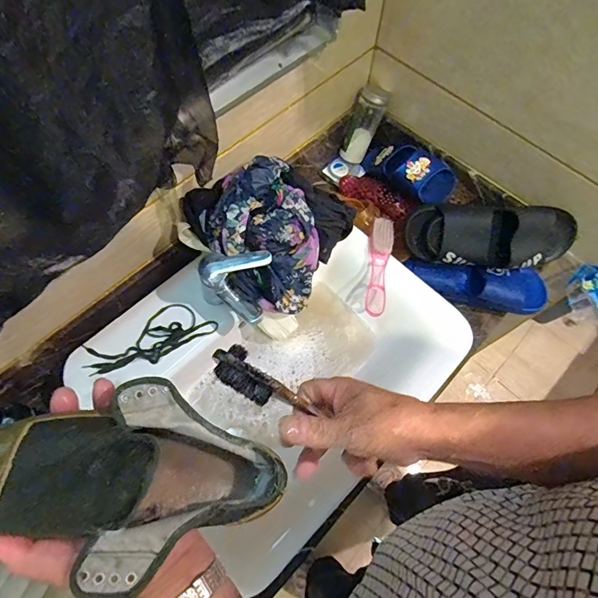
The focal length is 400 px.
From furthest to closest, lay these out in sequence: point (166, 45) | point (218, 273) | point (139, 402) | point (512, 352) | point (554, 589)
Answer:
point (512, 352) > point (218, 273) > point (166, 45) > point (139, 402) > point (554, 589)

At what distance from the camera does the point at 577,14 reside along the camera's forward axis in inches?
21.71

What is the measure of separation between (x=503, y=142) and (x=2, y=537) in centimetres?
87.4

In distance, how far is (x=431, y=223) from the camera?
0.739 metres

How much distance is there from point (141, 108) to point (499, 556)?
0.527 m

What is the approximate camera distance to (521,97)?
0.668 meters

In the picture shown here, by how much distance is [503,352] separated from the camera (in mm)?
1523

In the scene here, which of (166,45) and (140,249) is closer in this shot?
(166,45)

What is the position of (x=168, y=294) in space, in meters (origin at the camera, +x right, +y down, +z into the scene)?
(-0.228, -0.008, 0.702)

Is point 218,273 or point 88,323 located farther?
point 88,323

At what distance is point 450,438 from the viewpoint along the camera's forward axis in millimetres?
348

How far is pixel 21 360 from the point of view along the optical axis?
0.664 m

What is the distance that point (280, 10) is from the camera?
52.2 centimetres

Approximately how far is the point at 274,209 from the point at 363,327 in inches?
11.99

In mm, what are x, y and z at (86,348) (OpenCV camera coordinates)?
(-350, 82, 663)

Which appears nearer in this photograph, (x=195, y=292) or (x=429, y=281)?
(x=195, y=292)

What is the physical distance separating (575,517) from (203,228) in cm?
56.1

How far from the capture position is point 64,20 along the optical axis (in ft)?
1.123

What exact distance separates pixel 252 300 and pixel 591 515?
0.476 m

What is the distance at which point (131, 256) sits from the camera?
715 mm

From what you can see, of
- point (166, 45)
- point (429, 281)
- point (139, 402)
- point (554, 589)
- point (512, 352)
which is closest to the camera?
point (554, 589)

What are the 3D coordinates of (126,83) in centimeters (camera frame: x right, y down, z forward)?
(-17.7, -22.1, 41.4)

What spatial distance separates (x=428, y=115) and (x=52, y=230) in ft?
2.331
